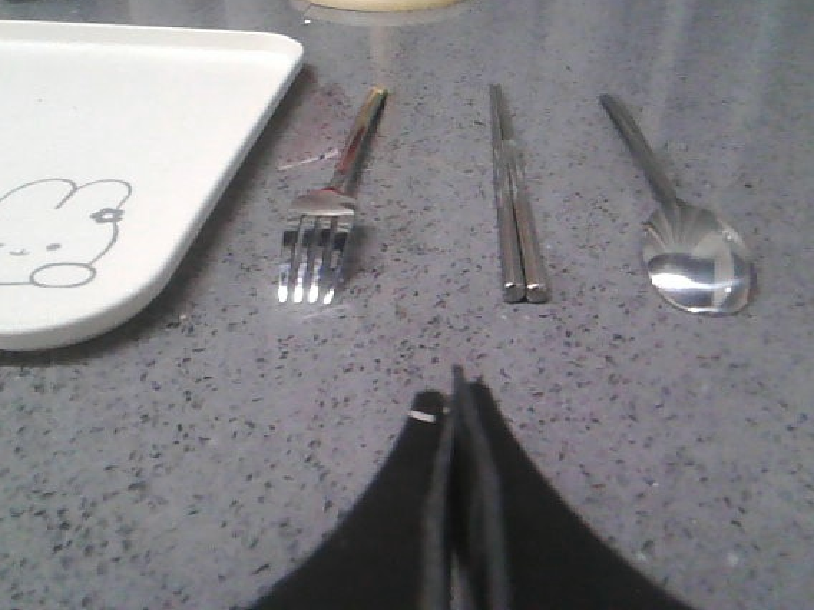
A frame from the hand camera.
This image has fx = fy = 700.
Query: If the fork @ <311, 259> and the spoon @ <697, 258> swapped places, which one would move leftward in the picture, the fork @ <311, 259> or the spoon @ <697, 258>?
Result: The spoon
Query: If the spoon @ <697, 258> were spun around to face directly away from the fork @ <311, 259>, which side of the picture would it be facing, right or left?
Result: Right
